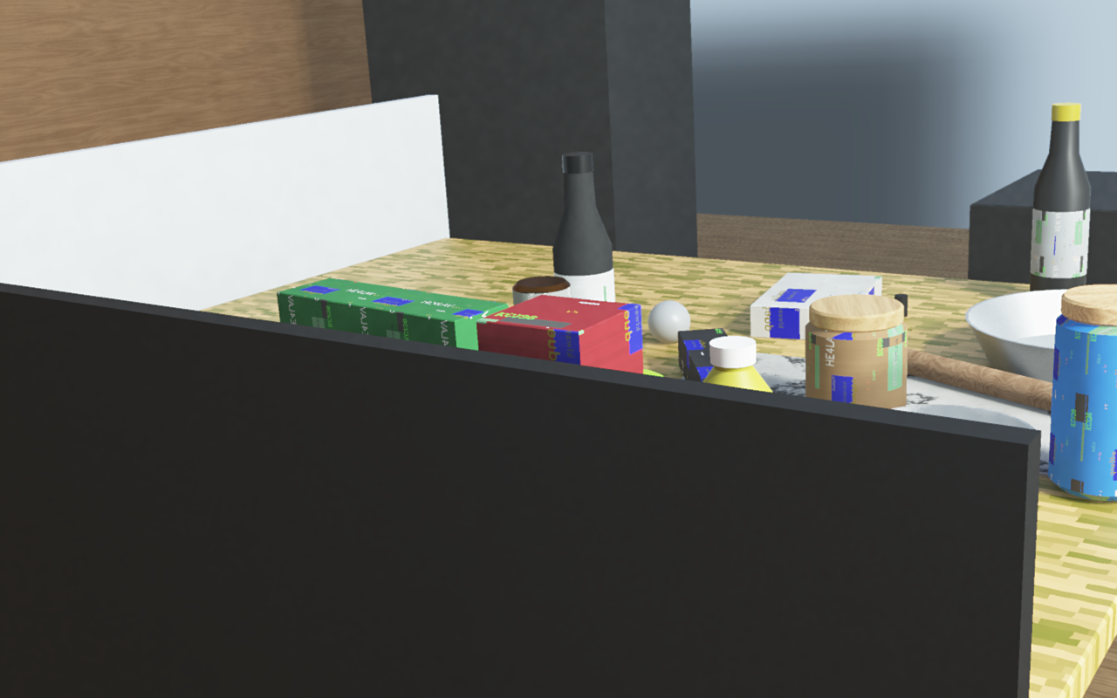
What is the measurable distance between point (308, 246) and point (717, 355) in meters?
1.146

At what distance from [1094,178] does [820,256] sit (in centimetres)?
211.0

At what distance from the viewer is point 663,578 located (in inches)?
26.56

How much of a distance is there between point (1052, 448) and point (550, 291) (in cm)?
43.6

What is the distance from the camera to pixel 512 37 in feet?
10.984

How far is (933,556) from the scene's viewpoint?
22.89 inches

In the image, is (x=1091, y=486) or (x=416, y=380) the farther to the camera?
(x=1091, y=486)

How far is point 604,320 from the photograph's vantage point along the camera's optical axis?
75.2 centimetres

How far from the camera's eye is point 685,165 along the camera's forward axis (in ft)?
11.743

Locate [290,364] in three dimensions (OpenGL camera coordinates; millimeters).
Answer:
(-169, -10, -803)

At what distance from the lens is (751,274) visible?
1729mm

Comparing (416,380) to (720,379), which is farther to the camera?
(720,379)

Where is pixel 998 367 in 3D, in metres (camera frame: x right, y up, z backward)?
(0.428, -0.018, -1.244)

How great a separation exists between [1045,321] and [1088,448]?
0.452 meters

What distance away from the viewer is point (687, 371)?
126.1 cm

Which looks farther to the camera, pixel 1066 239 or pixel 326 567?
pixel 1066 239

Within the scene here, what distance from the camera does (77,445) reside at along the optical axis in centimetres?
96.8
